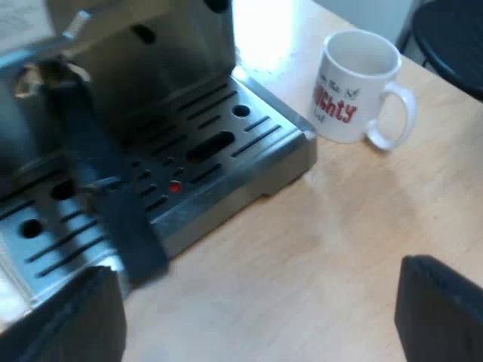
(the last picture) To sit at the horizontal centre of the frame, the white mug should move left.
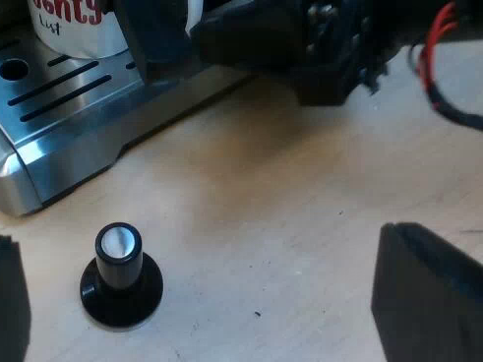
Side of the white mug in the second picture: left.
